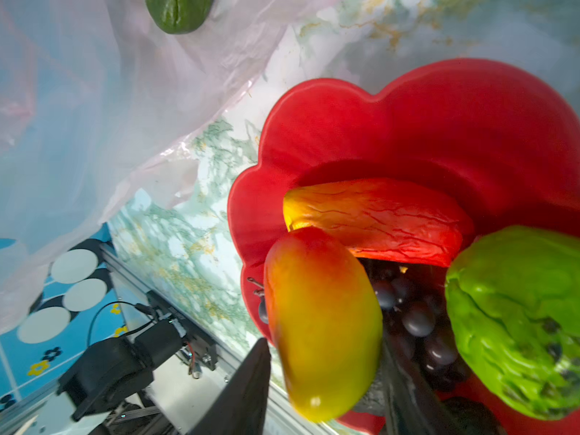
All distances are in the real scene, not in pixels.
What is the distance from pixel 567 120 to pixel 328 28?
0.459 feet

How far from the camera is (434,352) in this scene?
0.429ft

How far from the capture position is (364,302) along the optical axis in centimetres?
9.1

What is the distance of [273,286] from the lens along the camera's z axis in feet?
0.345

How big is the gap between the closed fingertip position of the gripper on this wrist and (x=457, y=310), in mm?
66

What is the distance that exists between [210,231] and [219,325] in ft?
0.520

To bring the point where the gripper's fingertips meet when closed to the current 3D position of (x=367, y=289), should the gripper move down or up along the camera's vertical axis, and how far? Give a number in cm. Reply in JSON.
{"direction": "up", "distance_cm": 2.2}

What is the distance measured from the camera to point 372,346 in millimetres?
87

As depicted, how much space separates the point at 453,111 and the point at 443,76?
1.8 centimetres

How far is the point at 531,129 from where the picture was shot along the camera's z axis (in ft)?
0.270

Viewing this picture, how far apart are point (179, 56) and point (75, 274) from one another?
587mm

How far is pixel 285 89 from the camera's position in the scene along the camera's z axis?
0.189 meters

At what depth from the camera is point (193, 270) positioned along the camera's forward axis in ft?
1.268

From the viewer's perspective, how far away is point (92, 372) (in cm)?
38.9

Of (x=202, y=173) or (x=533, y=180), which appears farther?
(x=202, y=173)

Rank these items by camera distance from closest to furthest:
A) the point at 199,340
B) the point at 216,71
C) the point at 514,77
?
the point at 514,77
the point at 216,71
the point at 199,340

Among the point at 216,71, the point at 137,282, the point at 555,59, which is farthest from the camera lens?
the point at 137,282

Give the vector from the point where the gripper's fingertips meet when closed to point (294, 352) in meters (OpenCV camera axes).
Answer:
(-0.010, -0.005, -0.008)

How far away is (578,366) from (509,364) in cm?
1.9

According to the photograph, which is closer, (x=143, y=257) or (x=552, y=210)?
(x=552, y=210)

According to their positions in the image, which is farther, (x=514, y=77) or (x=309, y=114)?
(x=309, y=114)

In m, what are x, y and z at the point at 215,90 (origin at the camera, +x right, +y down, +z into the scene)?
(-0.068, -0.110, 0.234)

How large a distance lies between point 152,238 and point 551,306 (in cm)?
47.6

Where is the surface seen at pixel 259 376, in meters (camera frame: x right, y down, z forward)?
(-0.009, 0.048, 0.082)

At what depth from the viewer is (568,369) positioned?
74mm

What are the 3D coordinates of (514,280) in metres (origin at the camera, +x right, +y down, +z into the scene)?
(0.088, 0.023, 0.085)

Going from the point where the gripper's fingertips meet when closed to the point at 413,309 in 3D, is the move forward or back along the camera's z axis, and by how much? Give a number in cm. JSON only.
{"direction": "forward", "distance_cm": 4.1}
